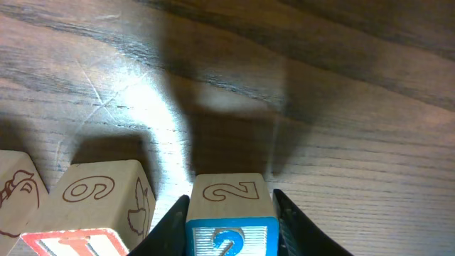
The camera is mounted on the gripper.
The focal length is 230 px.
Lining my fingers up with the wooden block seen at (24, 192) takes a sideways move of 7.8 cm to the left.
